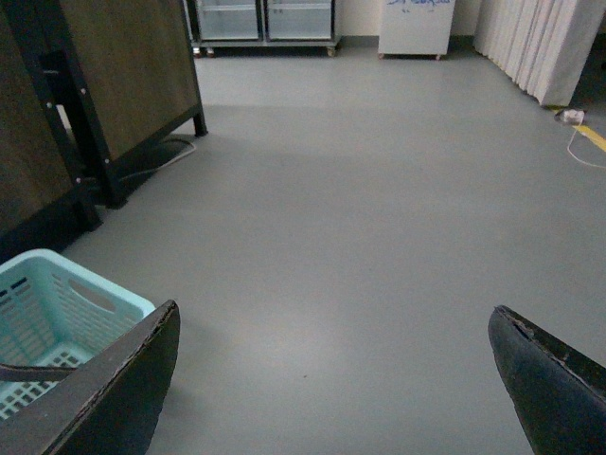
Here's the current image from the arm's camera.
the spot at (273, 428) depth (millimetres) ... 589
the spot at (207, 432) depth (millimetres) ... 586
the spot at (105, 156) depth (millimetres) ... 1069
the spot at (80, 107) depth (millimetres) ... 972
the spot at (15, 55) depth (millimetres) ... 807
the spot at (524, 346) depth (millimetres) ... 85
